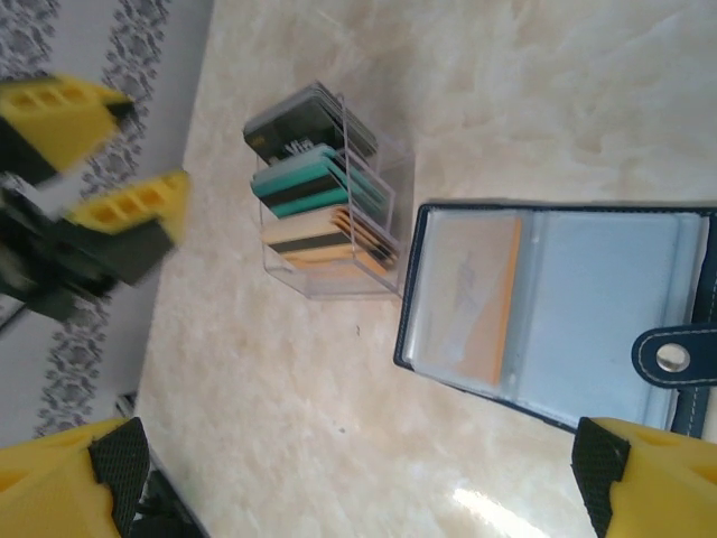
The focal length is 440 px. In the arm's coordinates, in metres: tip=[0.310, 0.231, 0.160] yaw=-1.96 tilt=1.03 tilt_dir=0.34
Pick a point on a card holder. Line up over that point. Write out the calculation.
Card holder: at (583, 325)
Spot straight below the gripper: (606, 410)
Offset right in the image ≈ -0.004 m
Offset up in the image ≈ 0.037 m
Image right, in the arm's axes = (cos(yaw), sin(yaw)) = (cos(-1.96), sin(-1.96)) = (-0.379, -0.925)
Image up, in the arm's axes = (-sin(yaw), cos(yaw)) = (0.925, -0.379)
Move = offset right × image right + offset up × image up = -0.004 × (-0.379, -0.925) + 0.037 × (0.925, -0.379) = (0.036, -0.010) m
New position = tip + move = (0.310, 0.231) + (0.036, -0.010) = (0.346, 0.221) m
Distance to move = √(0.036² + (-0.010)²) = 0.037 m
Lined up before the move (within 0.02 m)? 0.037 ≥ 0.02, so no
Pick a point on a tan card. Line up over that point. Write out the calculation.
Tan card: at (465, 297)
Spot straight below the gripper: (606, 410)
Offset right in the image ≈ -0.064 m
Offset up in the image ≈ 0.058 m
Image right, in the arm's axes = (cos(yaw), sin(yaw)) = (cos(-1.96), sin(-1.96)) = (-0.379, -0.925)
Image up, in the arm's axes = (-sin(yaw), cos(yaw)) = (0.925, -0.379)
Move = offset right × image right + offset up × image up = -0.064 × (-0.379, -0.925) + 0.058 × (0.925, -0.379) = (0.078, 0.037) m
New position = tip + move = (0.310, 0.231) + (0.078, 0.037) = (0.388, 0.268) m
Distance to move = √(0.078² + 0.037²) = 0.086 m
Lined up before the move (within 0.02 m)? 0.086 ≥ 0.02, so no
